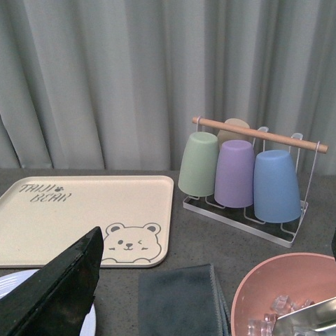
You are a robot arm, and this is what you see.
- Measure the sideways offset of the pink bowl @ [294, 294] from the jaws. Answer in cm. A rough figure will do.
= right: 13
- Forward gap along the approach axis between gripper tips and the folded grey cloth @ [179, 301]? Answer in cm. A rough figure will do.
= 17
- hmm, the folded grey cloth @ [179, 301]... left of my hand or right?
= left
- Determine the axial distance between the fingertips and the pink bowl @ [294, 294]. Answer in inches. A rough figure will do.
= 6
